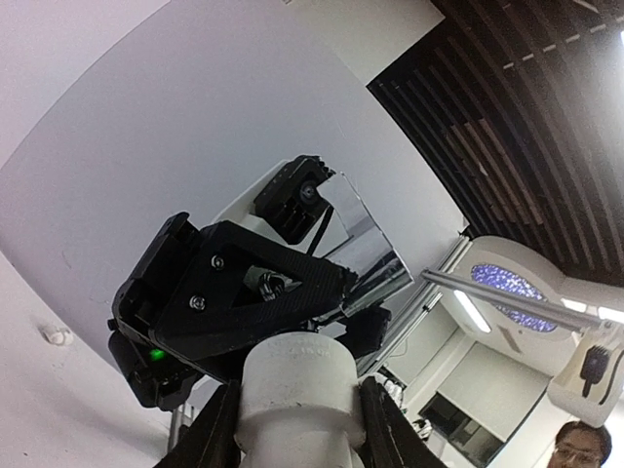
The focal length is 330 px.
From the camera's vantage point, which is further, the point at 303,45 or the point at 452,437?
the point at 452,437

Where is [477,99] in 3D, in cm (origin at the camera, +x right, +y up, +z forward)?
(110.5, 81.8, 181.4)

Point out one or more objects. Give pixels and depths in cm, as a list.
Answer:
- white pipe fitting [297,386]: 7.8 cm

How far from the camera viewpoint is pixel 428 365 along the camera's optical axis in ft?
18.35

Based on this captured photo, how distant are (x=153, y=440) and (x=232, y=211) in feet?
2.12

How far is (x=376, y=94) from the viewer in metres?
2.60

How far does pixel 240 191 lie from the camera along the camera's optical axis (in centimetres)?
76.0

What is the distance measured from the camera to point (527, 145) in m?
1.73

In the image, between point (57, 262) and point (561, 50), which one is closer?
point (57, 262)

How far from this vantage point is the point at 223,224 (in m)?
0.15

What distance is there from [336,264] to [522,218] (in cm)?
279.9

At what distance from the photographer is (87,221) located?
0.67 metres

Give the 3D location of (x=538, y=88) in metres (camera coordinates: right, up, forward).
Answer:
(1.257, 0.750, 1.362)

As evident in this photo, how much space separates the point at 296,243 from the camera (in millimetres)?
207

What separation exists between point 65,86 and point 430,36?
1.93m

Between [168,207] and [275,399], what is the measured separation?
717mm

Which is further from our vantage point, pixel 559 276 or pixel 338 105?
pixel 559 276

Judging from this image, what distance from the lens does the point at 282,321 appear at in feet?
0.36
